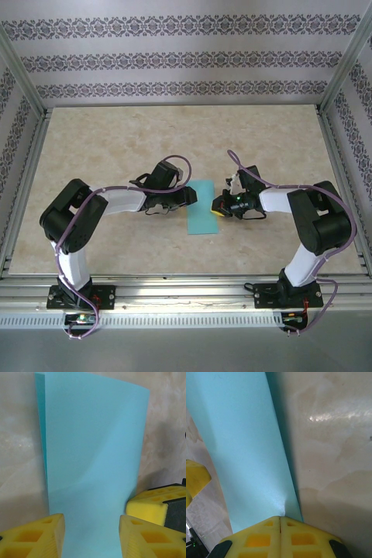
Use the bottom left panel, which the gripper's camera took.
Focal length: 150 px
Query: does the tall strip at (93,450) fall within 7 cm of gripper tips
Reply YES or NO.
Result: YES.
